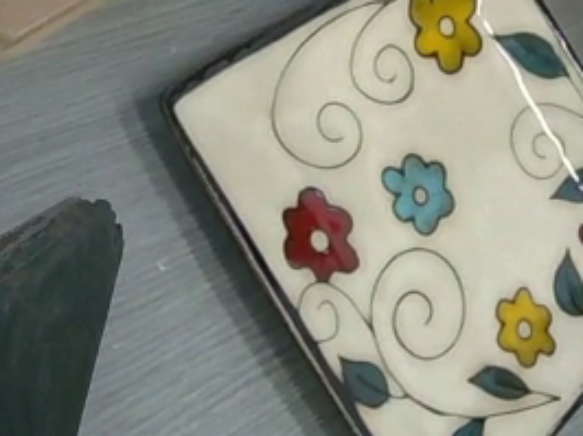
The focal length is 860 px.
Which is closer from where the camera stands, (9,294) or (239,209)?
(9,294)

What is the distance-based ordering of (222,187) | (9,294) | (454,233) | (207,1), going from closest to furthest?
(9,294), (222,187), (207,1), (454,233)

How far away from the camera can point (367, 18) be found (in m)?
0.37

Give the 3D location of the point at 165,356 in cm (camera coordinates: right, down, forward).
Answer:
(-4.4, 4.9, 32.3)

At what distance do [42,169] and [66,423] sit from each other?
0.19 m

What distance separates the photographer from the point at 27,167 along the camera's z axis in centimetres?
31.0

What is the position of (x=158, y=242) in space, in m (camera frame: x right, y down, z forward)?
(-0.048, 0.008, 0.328)

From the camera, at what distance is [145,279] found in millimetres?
324

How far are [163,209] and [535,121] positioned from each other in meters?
0.19

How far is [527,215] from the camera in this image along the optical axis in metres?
0.41

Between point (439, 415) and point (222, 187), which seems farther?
point (439, 415)

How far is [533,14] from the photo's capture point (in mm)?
418

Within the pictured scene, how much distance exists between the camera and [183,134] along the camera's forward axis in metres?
0.32

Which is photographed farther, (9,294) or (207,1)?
(207,1)

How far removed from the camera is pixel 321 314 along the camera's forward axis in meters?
0.34

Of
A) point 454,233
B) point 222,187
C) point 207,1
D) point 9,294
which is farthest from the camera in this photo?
point 454,233

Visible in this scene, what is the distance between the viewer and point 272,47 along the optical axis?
1.118ft

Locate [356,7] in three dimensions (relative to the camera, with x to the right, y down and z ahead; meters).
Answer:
(0.028, -0.091, 0.364)

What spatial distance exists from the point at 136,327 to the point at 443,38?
7.58 inches

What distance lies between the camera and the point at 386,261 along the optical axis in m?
0.36

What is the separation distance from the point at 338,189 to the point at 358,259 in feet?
0.10

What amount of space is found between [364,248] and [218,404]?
8.4cm

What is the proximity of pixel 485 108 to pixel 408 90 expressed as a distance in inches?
1.79
